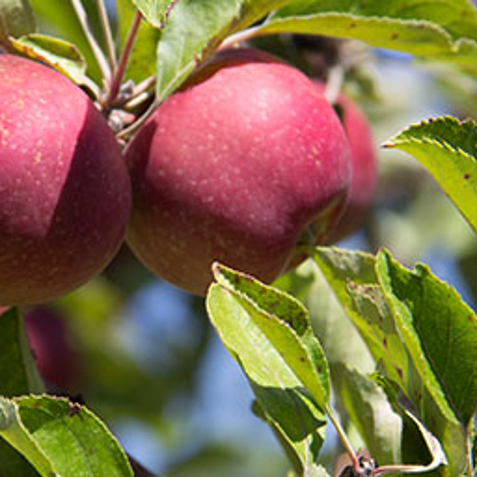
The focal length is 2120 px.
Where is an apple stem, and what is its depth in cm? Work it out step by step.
Pixel: (122, 64)
Edge pixels: (107, 109), (140, 12)
Apparent size = √((140 − 107)² + (109 − 12)²) = 102 px
Physical size ≈ 3.2 cm
Distance from the camera = focal length × physical size / apparent size = 2120 × 3.2 / 102 = 66.5 cm
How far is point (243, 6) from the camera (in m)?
0.634
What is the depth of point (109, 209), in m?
0.621
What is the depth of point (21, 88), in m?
0.618
